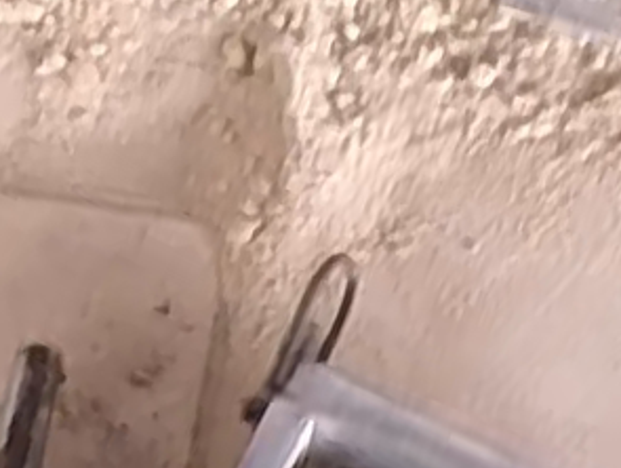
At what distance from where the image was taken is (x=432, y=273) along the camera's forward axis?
721 mm

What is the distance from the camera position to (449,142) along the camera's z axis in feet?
2.474

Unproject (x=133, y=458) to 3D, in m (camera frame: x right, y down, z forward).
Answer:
(-0.093, 0.118, 0.660)

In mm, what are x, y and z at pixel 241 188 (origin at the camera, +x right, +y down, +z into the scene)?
(-40, -25, 721)

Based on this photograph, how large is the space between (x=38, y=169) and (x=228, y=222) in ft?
0.380

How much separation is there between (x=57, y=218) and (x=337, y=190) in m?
0.161

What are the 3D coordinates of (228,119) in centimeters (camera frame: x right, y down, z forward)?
(-4.8, -6.6, 74.1)

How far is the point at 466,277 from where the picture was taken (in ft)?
2.366

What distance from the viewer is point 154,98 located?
0.747 meters

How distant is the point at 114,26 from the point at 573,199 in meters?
0.285

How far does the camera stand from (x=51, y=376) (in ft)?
2.049

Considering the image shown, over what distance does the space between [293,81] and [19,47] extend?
16.3 centimetres

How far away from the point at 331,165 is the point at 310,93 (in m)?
0.047

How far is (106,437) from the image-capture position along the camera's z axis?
2.174 feet

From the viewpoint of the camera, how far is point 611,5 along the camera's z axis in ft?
2.680

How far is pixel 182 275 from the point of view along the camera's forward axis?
705 millimetres

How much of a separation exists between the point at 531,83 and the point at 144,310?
0.272m

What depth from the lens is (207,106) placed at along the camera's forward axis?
0.746 meters
